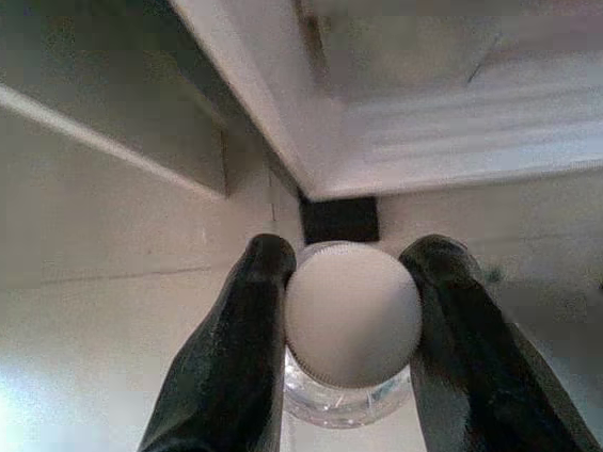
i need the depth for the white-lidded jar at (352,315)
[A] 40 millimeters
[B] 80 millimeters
B
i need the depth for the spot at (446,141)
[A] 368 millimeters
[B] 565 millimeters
B
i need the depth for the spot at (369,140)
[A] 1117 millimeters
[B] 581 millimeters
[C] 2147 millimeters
B
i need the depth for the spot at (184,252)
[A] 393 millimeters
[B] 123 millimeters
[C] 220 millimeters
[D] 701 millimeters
D
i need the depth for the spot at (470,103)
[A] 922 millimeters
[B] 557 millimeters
B
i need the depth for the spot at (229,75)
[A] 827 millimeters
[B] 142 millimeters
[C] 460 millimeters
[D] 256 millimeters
D
